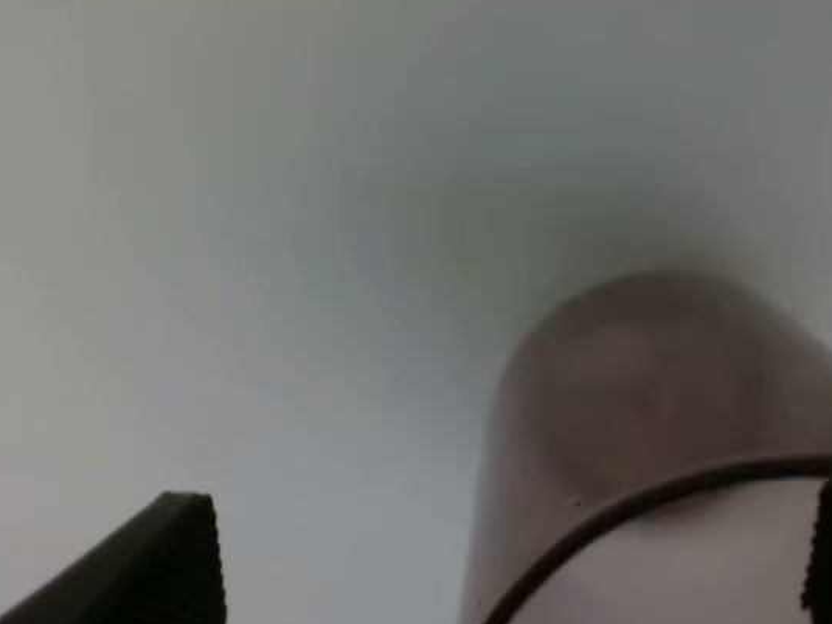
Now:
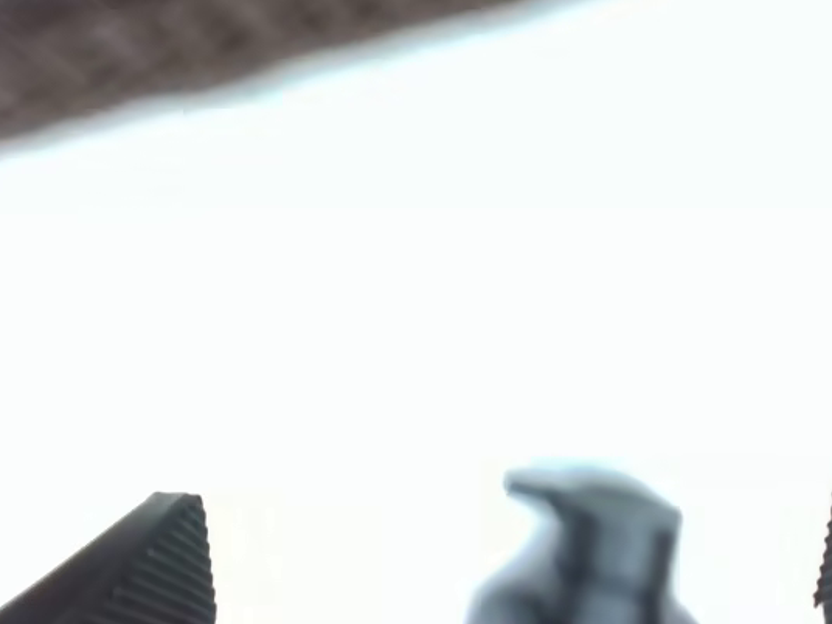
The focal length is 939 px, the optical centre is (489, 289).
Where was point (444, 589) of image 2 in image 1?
out of view
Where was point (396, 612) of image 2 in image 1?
out of view
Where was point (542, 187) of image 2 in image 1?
out of view
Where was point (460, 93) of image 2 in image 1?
out of view
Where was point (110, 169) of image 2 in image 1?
out of view
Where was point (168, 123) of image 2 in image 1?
out of view
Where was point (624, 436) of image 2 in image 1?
out of view
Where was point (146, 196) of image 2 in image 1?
out of view
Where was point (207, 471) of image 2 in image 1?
out of view
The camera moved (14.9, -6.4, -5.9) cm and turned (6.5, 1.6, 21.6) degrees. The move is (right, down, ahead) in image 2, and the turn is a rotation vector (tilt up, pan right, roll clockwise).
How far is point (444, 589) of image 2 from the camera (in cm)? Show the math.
In image 1: out of view, so can't triangulate
Depth by eye ≈ 25.4 cm
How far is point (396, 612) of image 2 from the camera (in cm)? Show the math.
In image 1: out of view, so can't triangulate
Depth by eye ≈ 25.4 cm
